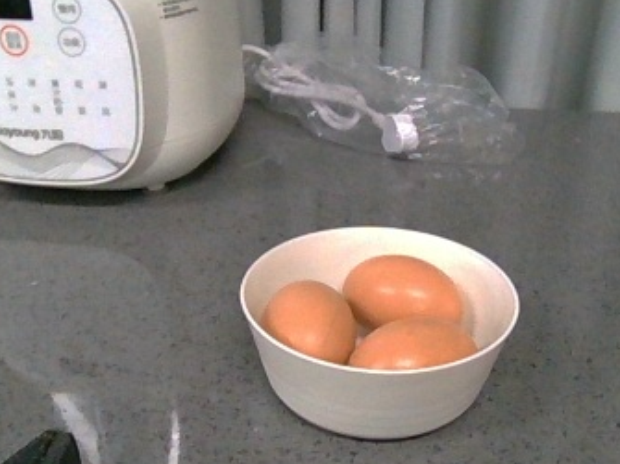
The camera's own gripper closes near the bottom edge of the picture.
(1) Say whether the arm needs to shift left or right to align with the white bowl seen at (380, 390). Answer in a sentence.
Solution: For the white bowl seen at (380, 390), it's right.
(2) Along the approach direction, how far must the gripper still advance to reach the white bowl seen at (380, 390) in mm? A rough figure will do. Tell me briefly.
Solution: Around 144 mm forward.
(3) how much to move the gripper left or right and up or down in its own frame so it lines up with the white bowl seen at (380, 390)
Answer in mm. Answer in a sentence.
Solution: Shift 19 mm right and 103 mm down.
